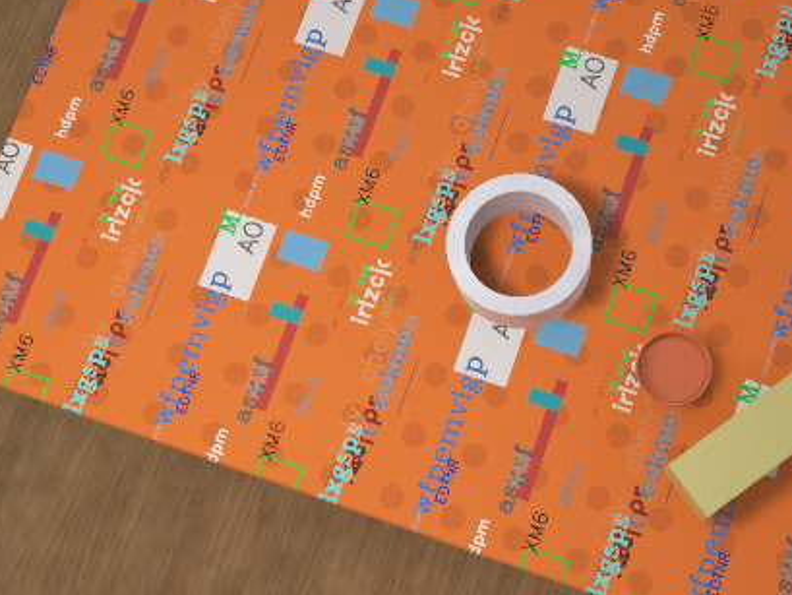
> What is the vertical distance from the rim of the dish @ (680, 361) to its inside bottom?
Approx. 0.012 metres.
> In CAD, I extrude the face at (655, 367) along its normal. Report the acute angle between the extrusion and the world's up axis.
Approx. 0°.
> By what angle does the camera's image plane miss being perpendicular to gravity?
Approx. 15°.
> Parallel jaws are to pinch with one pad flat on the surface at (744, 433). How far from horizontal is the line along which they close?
Approx. 90°.
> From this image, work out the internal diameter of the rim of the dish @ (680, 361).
Approx. 0.051 metres.
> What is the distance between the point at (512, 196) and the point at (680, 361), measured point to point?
Approx. 0.168 metres.
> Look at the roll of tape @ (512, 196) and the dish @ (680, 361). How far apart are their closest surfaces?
Approx. 0.058 metres.
